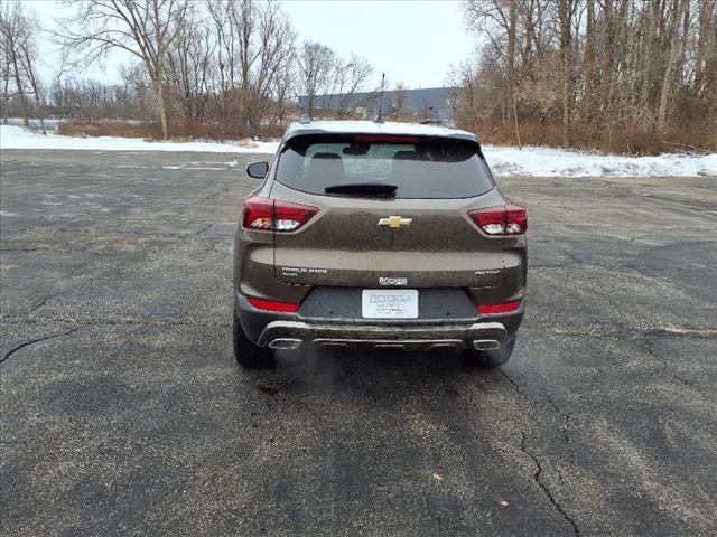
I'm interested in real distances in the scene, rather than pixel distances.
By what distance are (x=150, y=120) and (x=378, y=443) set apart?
4319 centimetres

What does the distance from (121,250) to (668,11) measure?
3304 centimetres

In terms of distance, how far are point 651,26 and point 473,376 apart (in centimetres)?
2975

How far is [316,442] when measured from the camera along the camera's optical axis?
2.77 metres

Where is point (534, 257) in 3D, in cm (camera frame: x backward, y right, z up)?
(-702, 253, 15)

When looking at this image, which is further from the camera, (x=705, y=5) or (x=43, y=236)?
(x=705, y=5)

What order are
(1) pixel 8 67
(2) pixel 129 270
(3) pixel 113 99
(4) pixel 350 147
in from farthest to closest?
(3) pixel 113 99
(1) pixel 8 67
(2) pixel 129 270
(4) pixel 350 147

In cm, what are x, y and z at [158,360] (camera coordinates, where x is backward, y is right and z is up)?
(-370, -151, -70)

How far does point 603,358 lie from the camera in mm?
3959

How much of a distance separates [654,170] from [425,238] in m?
20.5

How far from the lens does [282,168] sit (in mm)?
3012

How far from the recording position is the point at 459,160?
3.11 meters

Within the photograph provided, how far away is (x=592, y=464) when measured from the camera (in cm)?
264

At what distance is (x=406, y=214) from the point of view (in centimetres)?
276

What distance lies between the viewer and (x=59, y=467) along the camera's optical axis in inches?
98.4

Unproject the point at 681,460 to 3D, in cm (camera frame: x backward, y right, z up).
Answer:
(-269, 178, -106)

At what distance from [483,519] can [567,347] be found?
2318mm

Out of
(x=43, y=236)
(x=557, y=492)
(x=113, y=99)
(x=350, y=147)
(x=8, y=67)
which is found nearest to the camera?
(x=557, y=492)

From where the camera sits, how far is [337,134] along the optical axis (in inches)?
119

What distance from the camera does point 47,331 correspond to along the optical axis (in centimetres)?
416

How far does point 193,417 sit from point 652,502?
2512 millimetres

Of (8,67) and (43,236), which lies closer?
(43,236)

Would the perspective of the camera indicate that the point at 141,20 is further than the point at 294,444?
Yes
